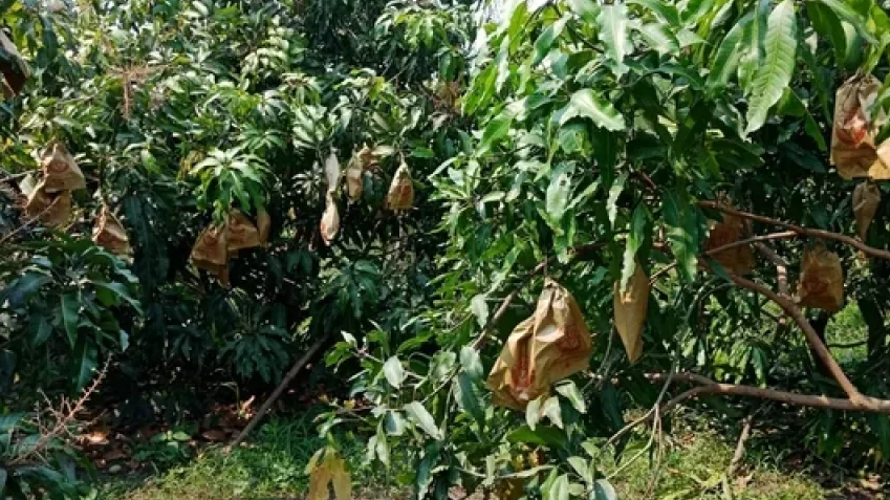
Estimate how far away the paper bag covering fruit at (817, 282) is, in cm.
227.1
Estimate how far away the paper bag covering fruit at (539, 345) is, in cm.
165.2
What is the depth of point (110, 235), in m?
3.607
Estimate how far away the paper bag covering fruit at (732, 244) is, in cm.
206.6
